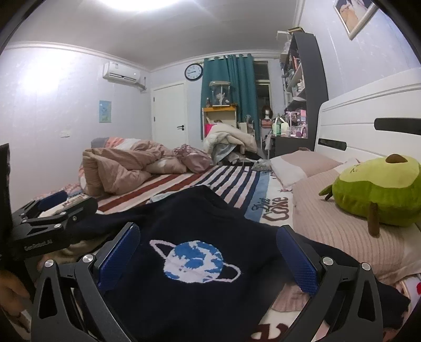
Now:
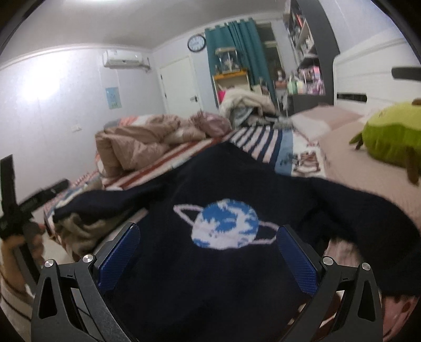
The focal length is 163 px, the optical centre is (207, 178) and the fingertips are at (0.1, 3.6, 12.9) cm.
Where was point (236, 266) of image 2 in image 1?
[200, 298]
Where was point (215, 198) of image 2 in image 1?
[187, 238]
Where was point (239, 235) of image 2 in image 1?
[205, 272]
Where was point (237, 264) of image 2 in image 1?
[202, 296]
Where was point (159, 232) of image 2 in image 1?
[135, 261]
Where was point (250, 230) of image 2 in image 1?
[215, 269]
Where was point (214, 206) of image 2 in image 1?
[186, 244]
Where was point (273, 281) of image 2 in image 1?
[231, 313]
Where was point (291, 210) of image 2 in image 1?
[254, 255]
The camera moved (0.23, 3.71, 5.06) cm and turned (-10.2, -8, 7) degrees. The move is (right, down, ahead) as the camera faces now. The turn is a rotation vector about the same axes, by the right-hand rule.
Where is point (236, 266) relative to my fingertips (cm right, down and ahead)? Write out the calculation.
Same point in image 1: (200, 298)
Lens distortion: too large to triangulate
Depth: about 23.2 cm
Right of the camera: about 4.7 cm
Down from the camera: about 14.2 cm
Offset = (right, down, depth) - fingertips = (4.7, 14.2, 23.2) - (0.1, 3.6, 12.9) = (4.6, 10.6, 10.3) cm
If I closed now, would that point be between the fingertips? no
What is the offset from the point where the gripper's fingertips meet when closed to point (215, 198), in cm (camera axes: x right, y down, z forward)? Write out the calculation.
Same point in image 1: (187, 238)
Lens distortion: small
With the camera's turn undone = (187, 238) rotated by (10.2, 8, -7) degrees = (216, 207)
Disparity in y = 207 - 198 = 9 px, too small to triangulate
Depth: about 38.9 cm
Right of the camera = (x - centre x) * depth / focal length = (215 - 207) * 38.9 / 163 = 1.9 cm
Down from the camera = (y - centre y) * depth / focal length = (198 - 178) * 38.9 / 163 = 4.8 cm
Offset = (right, down, depth) - fingertips = (1.9, 4.8, 38.9) - (0.1, 3.6, 12.9) = (1.8, 1.2, 26.0) cm
If I closed now, would that point be between the fingertips? no
